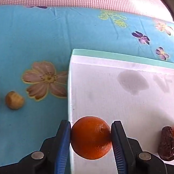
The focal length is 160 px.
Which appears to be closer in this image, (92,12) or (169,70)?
(169,70)

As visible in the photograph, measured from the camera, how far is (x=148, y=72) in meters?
0.305

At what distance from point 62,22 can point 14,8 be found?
0.404 ft

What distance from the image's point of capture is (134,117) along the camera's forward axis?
0.800 ft

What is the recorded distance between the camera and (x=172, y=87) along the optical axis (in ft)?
0.987

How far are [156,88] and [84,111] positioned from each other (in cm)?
14.7

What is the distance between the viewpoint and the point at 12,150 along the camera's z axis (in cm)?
17.8

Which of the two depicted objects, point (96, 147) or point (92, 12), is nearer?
point (96, 147)

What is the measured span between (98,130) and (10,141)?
0.419ft

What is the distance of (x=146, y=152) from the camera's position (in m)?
0.079

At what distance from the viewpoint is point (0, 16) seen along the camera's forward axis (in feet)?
0.968

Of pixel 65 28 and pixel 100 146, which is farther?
pixel 65 28

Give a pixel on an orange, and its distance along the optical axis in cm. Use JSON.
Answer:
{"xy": [91, 138], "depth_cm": 11.6}

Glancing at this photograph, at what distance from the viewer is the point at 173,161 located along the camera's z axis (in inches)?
8.51

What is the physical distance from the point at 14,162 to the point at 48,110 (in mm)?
85

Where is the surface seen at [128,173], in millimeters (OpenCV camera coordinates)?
(20, 42, 70)

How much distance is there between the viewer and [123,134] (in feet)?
0.325

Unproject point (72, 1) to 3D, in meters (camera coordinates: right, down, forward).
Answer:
(-0.041, -0.233, 0.405)
